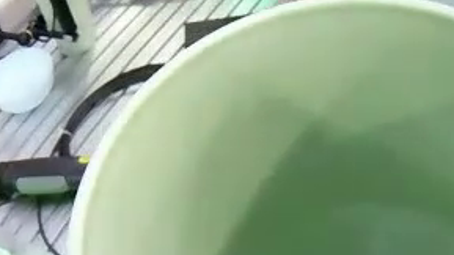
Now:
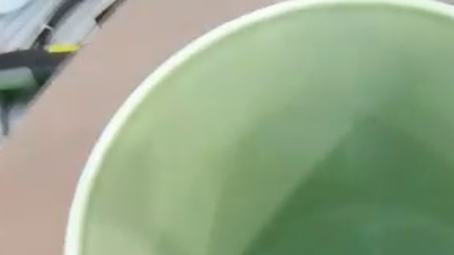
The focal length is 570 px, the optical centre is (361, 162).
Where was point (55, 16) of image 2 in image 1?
[71, 121]
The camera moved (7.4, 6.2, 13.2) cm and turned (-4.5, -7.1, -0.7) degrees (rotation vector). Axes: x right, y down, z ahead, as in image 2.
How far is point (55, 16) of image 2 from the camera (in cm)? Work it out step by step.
Same point in image 1: (71, 121)
Lens distortion: too large to triangulate
Depth by eye ≈ 63.3 cm
